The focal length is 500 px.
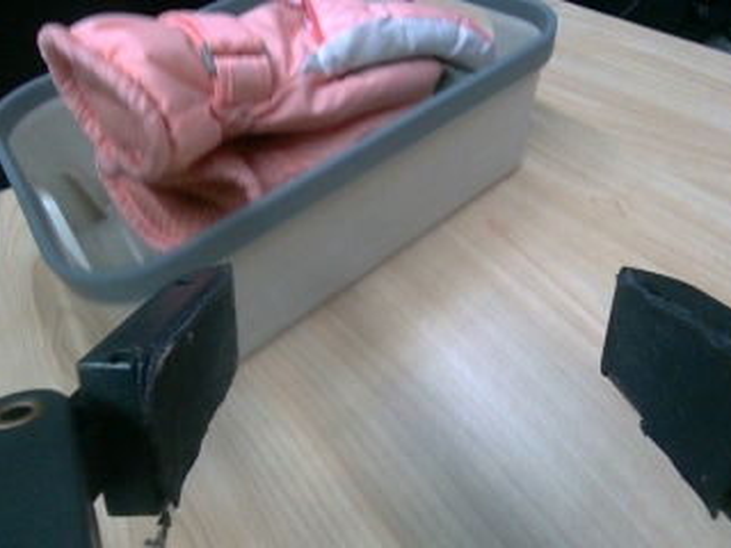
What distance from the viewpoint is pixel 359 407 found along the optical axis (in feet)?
0.736

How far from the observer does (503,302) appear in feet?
0.818

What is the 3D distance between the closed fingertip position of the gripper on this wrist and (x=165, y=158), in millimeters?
108

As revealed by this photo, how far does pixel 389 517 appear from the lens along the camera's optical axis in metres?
0.193

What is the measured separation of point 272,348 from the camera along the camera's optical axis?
0.251 m

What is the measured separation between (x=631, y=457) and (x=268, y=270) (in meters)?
0.167

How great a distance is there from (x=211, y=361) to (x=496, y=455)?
0.514ft

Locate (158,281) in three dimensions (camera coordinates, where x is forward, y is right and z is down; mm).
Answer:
(176, -73, 3)

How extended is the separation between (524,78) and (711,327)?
0.208m

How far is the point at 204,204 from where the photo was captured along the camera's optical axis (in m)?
0.201

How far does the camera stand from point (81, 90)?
0.182m

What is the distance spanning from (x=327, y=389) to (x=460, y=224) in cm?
12.3

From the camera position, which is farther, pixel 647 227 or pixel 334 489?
pixel 647 227

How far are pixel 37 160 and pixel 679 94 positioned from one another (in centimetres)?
41.2

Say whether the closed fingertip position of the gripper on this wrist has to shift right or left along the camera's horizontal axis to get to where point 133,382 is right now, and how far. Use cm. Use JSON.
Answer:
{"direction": "left", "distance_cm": 3.9}

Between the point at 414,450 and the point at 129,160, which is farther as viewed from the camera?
the point at 414,450

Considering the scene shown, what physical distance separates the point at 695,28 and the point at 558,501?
157.3 centimetres

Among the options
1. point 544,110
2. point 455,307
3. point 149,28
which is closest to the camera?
point 149,28

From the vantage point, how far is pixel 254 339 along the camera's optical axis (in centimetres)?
23.9

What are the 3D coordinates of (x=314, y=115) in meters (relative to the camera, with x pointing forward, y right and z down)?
(0.208, -0.021, -0.067)

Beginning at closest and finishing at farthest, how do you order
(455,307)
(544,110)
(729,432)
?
(729,432) → (455,307) → (544,110)

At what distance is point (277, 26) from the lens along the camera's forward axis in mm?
206

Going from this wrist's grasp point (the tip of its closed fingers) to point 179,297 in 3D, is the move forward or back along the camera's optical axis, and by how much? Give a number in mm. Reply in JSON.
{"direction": "back", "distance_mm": 32}

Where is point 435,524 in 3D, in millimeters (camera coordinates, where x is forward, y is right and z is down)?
(190, 27, 96)

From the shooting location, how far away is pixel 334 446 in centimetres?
21.4

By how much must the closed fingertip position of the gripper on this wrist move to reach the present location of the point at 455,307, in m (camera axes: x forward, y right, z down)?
(0.139, 0.036, 0.008)
